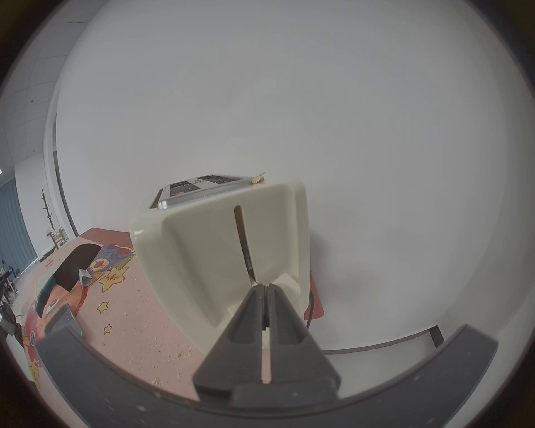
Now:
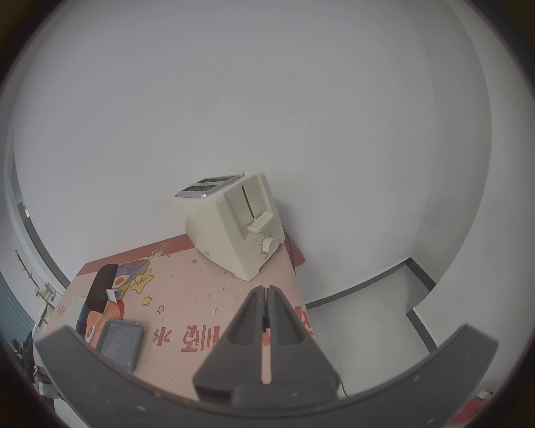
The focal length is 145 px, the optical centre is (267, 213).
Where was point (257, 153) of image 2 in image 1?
[298, 154]
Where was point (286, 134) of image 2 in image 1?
[348, 134]
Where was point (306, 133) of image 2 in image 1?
[378, 141]
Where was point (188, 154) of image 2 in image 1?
[202, 136]
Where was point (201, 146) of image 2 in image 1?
[220, 128]
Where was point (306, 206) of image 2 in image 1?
[348, 249]
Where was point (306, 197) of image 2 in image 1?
[353, 237]
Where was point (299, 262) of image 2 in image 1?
[317, 315]
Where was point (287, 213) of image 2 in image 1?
[319, 251]
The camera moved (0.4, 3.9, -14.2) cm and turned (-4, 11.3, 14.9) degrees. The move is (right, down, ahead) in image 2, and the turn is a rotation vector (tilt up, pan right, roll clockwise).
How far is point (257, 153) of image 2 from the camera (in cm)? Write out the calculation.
In image 1: (298, 154)
Lens distortion: small
With the camera's turn undone = (298, 154) rotated by (4, -11.3, -14.9) degrees = (252, 140)
Disparity in y = 140 − 153 = -13 px
Pixels from centre = 140 − 213 = -73 px
Depth = (focal length × move down − pixels from centre × move ahead) ÷ disparity = (145 × 3.9 − (-73) × (-14.2)) ÷ (-13) = (565.5 − 1036.6) ÷ (-13) = -471.1 ÷ (-13) = 36.2 cm
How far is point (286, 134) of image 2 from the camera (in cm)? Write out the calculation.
In image 1: (348, 134)
Lens distortion: too large to triangulate
Estimated depth ≈ 35.6 cm
